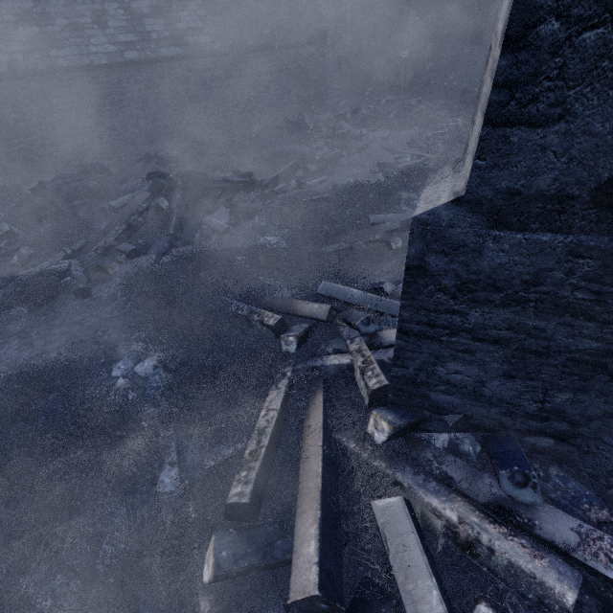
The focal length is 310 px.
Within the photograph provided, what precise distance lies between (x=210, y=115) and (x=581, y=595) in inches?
595

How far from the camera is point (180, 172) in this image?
7379 mm

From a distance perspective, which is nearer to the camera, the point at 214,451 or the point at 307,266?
the point at 214,451

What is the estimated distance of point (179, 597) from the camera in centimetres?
202

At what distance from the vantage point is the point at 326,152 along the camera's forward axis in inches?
383

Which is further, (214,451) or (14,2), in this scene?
(14,2)

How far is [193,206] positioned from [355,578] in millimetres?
7181

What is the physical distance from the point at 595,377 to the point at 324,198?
636 cm

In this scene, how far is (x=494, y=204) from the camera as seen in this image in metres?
1.38

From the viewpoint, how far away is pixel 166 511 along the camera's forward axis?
2.53 m

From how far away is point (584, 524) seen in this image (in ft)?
6.32

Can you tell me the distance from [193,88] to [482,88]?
13446mm

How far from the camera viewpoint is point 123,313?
4.67 m

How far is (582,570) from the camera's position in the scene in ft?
6.48

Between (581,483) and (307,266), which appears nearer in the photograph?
(581,483)

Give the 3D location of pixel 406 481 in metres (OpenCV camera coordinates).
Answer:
(0.76, 1.33, 2.33)

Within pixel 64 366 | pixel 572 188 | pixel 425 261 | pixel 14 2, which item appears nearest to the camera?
pixel 572 188

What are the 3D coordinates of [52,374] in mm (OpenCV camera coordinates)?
(-3068, 826, 3697)

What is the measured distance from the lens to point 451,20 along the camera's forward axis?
12289 mm

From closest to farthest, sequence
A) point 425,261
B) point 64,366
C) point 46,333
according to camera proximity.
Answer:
point 425,261 → point 64,366 → point 46,333

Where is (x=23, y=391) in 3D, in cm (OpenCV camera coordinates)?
(-309, 93, 335)

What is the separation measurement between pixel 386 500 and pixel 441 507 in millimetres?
399

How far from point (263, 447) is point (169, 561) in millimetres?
917
